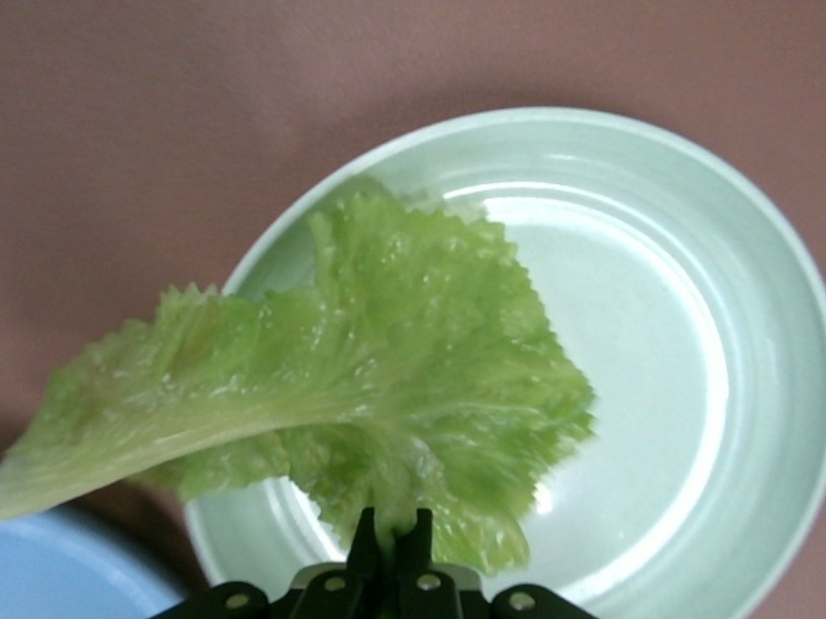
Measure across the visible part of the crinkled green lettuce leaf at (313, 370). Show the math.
True span ≈ 14.1 cm
Edges: (87, 346), (590, 400)
Span in pixels = √((590 - 87)² + (400 - 346)²) = 506 px
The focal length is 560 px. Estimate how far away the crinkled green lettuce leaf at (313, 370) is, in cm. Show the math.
Distance = focal length × true span / span in pixels = 560 × 14.1 / 506 = 15.6 cm
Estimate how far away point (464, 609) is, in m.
0.113
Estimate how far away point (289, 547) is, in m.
0.182
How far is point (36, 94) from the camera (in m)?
0.152
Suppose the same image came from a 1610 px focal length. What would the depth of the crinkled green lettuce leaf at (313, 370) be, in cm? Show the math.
Distance = focal length × true span / span in pixels = 1610 × 14.1 / 506 = 44.9 cm
